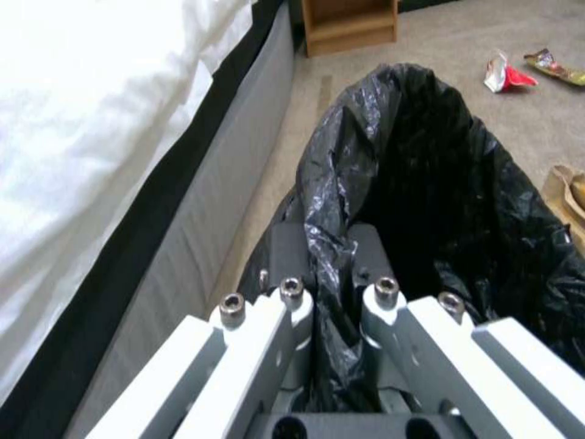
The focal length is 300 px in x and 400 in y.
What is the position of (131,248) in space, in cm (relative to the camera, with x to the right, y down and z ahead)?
(-21.5, 3.1, 39.4)

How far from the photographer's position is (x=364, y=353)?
0.312ft

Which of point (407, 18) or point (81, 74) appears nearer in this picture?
point (81, 74)

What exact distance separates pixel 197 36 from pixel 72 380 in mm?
394

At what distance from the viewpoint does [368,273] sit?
0.10m

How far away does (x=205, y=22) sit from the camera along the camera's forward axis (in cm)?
49.9

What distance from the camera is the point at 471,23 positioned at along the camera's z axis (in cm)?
124.6

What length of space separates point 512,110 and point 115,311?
0.99m

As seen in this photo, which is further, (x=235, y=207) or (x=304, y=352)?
(x=235, y=207)

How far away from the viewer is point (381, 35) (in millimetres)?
1299

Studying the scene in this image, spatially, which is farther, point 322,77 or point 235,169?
point 322,77

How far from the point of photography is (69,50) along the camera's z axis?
26.1cm

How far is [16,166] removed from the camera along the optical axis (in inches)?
8.73

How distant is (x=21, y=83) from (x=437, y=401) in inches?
12.12

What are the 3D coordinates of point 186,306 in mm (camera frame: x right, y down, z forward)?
(-189, 119, 526)

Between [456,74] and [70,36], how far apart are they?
1.08 meters

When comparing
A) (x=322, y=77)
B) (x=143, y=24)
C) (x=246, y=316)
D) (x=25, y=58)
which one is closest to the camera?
(x=246, y=316)

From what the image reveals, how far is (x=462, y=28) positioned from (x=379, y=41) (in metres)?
0.34

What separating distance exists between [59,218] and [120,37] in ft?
0.53

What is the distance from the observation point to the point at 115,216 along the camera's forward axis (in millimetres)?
335

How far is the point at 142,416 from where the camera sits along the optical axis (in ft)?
0.20

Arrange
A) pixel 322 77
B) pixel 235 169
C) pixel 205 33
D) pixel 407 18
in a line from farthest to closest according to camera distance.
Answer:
pixel 407 18 > pixel 322 77 > pixel 235 169 > pixel 205 33

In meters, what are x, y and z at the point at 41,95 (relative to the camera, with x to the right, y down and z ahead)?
(-0.204, -0.074, 0.237)
